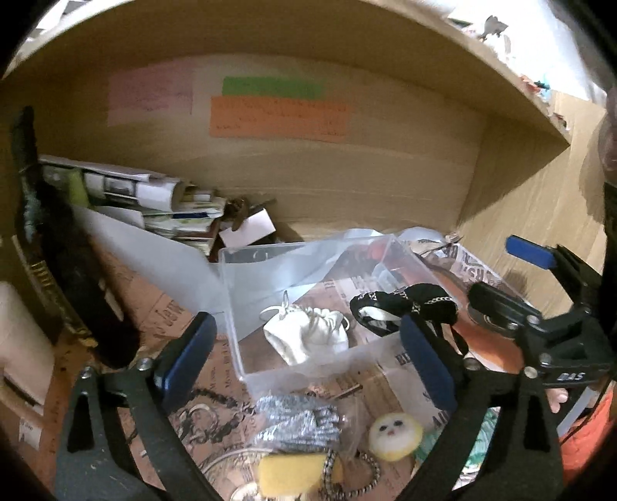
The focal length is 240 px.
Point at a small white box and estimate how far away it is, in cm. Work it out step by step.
Pixel: (251, 231)
Opposite edges: (223, 243), (270, 219)
Size in the image = √((270 − 223)² + (243 − 219)²) = 53 px
Real size ≈ 7.1 cm
Distance = focal length × real size / size in the image = 240 × 7.1 / 53 = 32.2 cm
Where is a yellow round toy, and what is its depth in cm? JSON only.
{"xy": [393, 430], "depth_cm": 14.5}
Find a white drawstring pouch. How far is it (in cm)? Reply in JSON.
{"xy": [309, 335], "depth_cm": 21.8}
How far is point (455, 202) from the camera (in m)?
0.450
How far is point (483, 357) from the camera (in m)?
0.243
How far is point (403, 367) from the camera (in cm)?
24.1
